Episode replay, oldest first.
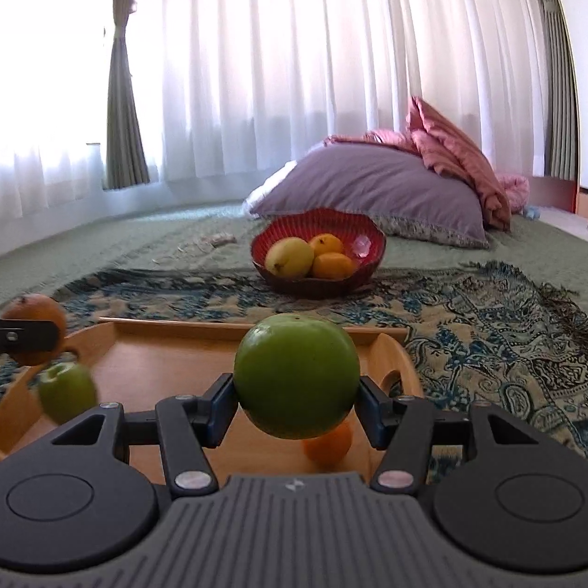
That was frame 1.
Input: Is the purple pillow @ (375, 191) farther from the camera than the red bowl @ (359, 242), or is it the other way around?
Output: The purple pillow
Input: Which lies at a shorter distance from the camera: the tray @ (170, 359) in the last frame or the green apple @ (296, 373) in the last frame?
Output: The green apple
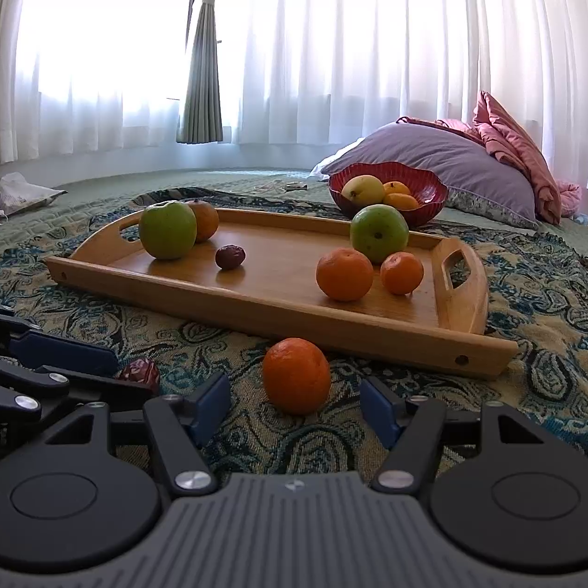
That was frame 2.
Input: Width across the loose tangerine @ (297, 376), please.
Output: Roughly 0.030m
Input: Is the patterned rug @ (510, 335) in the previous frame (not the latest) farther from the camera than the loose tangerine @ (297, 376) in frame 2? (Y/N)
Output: Y
